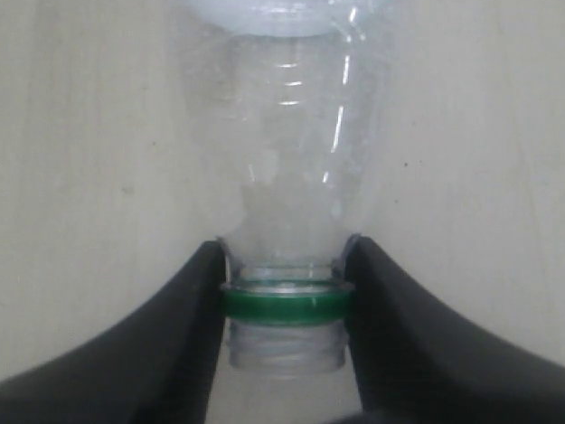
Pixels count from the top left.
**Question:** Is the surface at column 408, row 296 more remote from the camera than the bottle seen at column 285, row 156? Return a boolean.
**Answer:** False

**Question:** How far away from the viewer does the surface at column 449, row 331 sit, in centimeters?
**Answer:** Approximately 7.6 cm.

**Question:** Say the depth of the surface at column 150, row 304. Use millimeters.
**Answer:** The camera is 90 mm from the surface at column 150, row 304.

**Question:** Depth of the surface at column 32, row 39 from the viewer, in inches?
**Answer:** The depth is 6.3 in.

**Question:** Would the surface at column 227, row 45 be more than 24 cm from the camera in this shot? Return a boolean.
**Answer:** False

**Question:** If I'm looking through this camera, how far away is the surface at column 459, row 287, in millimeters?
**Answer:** 139 mm.

